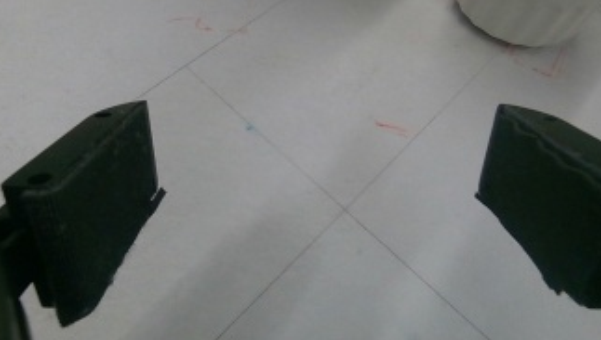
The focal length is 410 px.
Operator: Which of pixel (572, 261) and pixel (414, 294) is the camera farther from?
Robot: pixel (414, 294)
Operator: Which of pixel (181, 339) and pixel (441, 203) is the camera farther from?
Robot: pixel (441, 203)
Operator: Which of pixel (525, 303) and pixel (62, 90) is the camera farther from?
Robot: pixel (62, 90)
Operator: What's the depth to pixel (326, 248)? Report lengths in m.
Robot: 0.143
